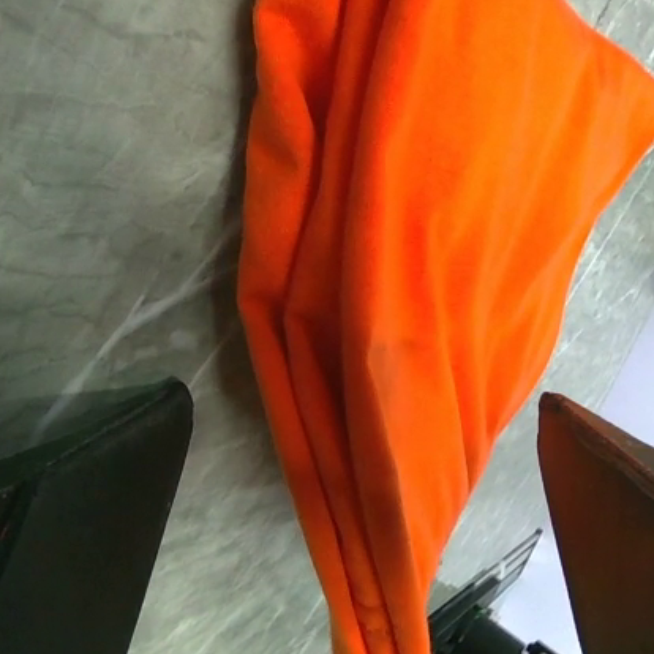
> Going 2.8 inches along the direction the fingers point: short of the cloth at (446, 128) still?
no
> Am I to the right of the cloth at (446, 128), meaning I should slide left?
no
